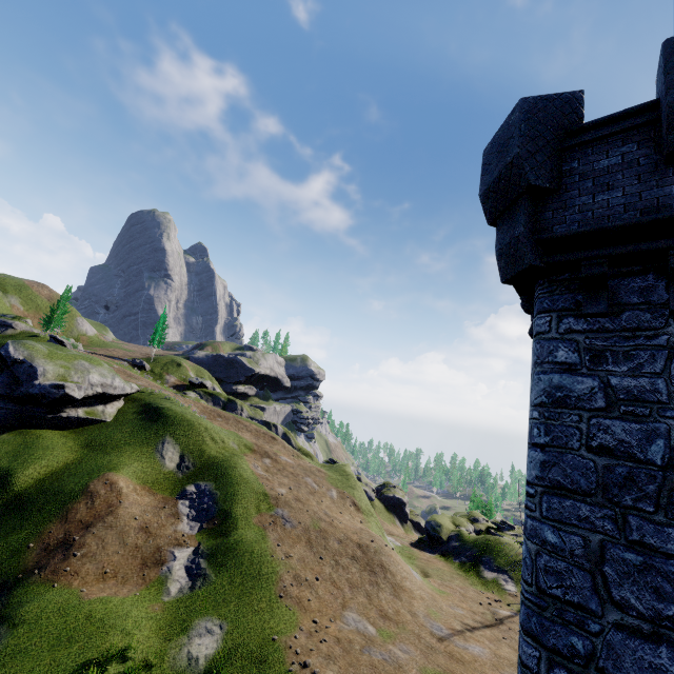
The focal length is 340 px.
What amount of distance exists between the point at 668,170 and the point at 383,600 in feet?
81.7

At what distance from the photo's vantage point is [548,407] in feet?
17.9

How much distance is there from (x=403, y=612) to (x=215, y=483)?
687 inches

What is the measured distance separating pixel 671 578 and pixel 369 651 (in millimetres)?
17810

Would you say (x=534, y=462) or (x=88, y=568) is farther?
(x=88, y=568)

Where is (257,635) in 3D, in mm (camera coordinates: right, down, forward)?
(-3897, 14632, 16516)

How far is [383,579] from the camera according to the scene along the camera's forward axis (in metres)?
22.7

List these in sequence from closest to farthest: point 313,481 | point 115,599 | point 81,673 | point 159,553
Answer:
point 81,673
point 115,599
point 159,553
point 313,481

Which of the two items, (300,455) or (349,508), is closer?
(349,508)

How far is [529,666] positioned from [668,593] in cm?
213

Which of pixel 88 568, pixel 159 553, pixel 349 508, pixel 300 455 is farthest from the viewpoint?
pixel 300 455

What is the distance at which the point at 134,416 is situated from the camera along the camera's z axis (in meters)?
34.9

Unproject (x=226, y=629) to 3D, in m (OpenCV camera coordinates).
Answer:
(-5.47, 14.53, 16.75)

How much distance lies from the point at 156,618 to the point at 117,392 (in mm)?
24641

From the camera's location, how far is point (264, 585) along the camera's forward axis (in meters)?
19.7

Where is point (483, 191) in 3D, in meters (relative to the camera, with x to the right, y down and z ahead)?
(3.03, -3.01, 6.95)

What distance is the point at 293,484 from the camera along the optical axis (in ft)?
106

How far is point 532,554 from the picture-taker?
5.11 meters

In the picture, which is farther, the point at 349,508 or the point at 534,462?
the point at 349,508

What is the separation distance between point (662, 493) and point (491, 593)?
1203 inches

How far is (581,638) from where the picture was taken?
4477mm

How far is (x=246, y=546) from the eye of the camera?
22.3 metres

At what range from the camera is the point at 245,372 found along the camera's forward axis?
77.1m
